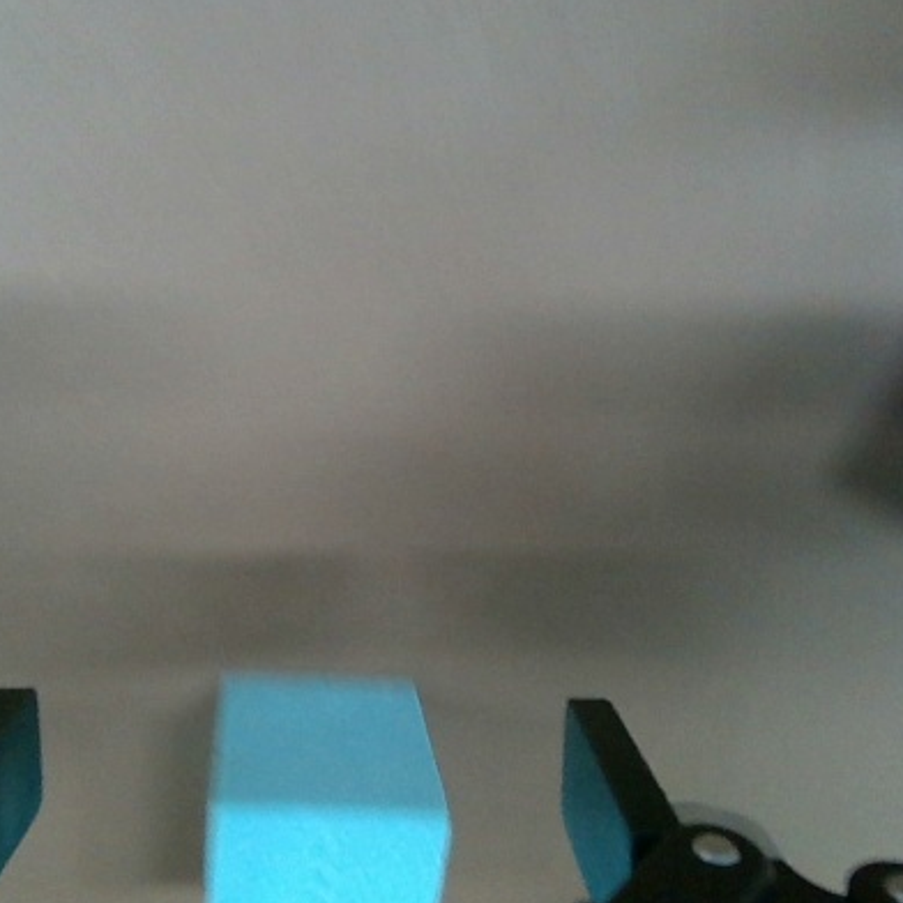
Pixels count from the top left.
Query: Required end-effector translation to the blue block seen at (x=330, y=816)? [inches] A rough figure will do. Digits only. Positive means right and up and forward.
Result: 0, -2, 2
